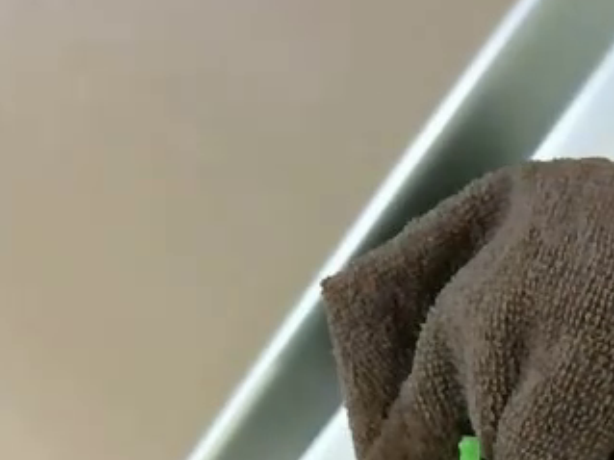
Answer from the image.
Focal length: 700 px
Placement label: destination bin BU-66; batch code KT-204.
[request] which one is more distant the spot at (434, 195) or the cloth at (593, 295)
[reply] spot at (434, 195)
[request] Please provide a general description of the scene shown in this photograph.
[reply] A brown, textured cloth lies bunched up on the right side of the view, with a small bright green patch visible at the bottom edge. Behind it, a grey band with a bright edge runs diagonally across the picture. A plain, blurry beige surface fills the upper left.
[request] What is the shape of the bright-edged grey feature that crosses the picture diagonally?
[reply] It is a long, straight strip.
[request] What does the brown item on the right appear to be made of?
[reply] It appears to be made of a looped, terry-like fabric.
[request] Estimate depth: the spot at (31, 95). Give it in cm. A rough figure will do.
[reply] 35
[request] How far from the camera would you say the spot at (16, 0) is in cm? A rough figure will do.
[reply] 40
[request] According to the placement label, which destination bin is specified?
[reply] The specified destination bin is BU-66.
